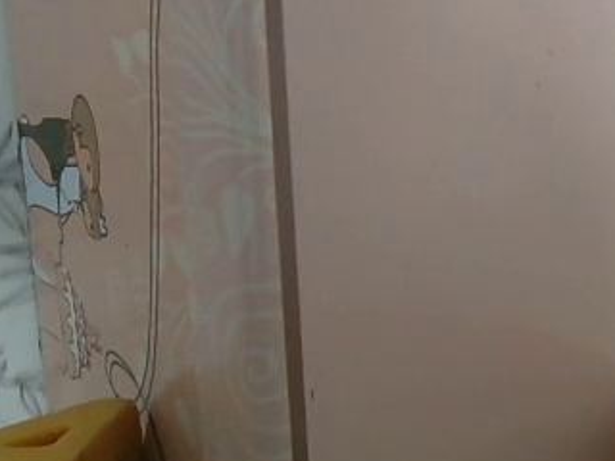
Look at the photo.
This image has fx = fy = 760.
Q: Point (598,25) — depth? (Unit: mm) No need to be exact.
A: ~80 millimetres
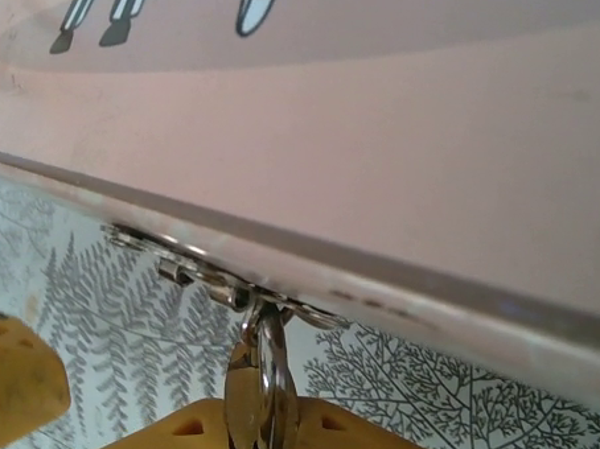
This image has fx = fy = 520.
Q: Point (19,283) — depth? (Unit: mm) No need to be exact.
A: ~282 millimetres
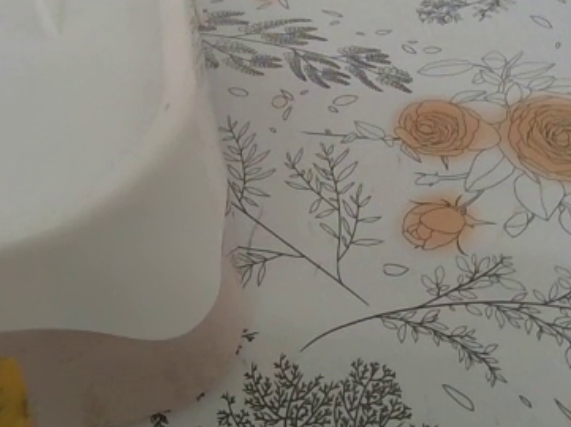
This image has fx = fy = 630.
Q: Point (75,255) — depth? (Unit: mm) No need to be exact.
A: ~96 millimetres
